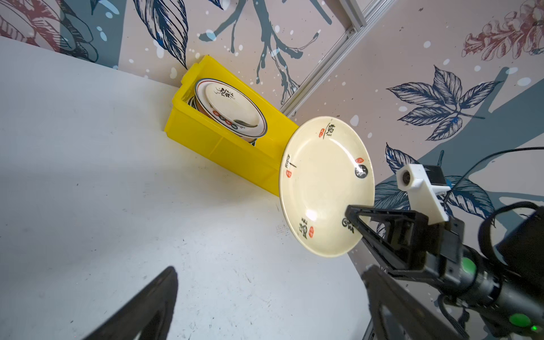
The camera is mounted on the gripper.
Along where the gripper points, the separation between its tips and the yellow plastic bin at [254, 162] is 33.2 centimetres.
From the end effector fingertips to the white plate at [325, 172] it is 17.4 centimetres.
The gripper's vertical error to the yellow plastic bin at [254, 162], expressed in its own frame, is 10.2 centimetres down.
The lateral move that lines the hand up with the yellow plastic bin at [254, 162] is 3.8 centimetres to the left.
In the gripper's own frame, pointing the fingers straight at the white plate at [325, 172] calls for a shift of 7.2 centimetres to the right and 3.1 centimetres down.
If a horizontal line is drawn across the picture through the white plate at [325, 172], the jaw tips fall below it.
